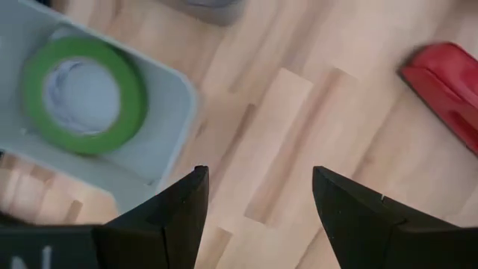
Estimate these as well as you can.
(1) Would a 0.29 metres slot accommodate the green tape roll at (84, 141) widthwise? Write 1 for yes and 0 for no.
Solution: 1
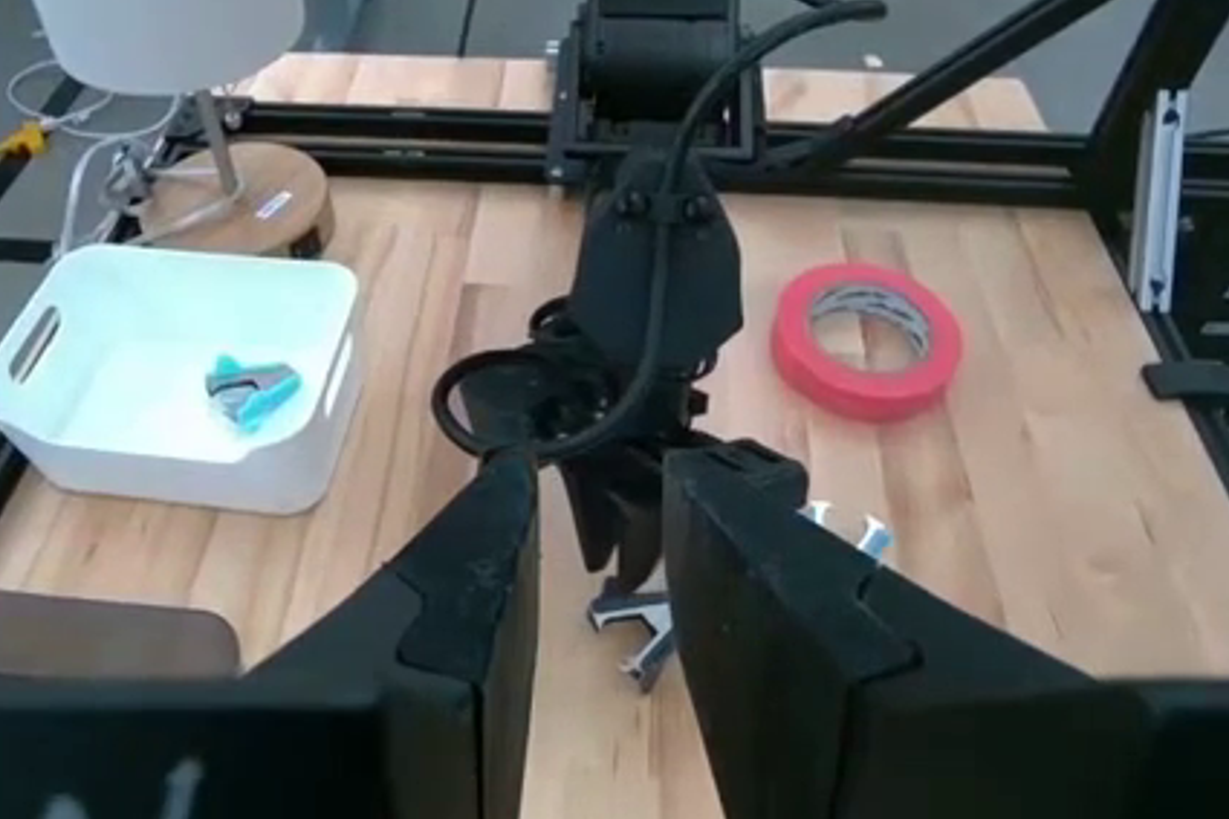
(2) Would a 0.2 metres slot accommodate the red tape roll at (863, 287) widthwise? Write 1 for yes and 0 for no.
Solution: 1
